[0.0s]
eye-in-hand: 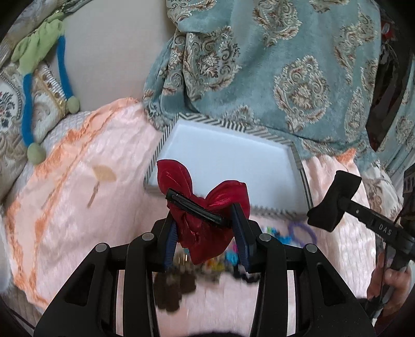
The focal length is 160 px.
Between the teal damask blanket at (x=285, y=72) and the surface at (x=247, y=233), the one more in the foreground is the surface at (x=247, y=233).
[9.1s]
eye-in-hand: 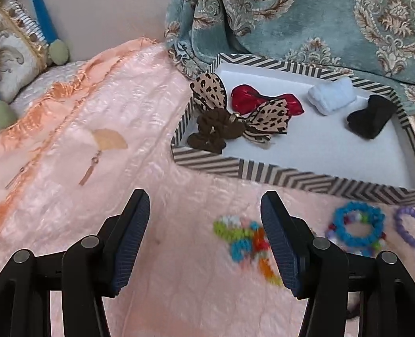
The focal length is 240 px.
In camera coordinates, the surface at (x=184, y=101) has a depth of 38.0 centimetres.
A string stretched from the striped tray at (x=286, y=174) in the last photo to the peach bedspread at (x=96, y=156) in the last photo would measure 24.5 centimetres.
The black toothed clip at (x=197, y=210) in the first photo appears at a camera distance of 9.9 centimetres.
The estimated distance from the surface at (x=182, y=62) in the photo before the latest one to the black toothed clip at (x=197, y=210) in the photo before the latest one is 40.2 centimetres.
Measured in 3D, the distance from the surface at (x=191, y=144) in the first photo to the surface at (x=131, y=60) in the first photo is 36.6 centimetres.
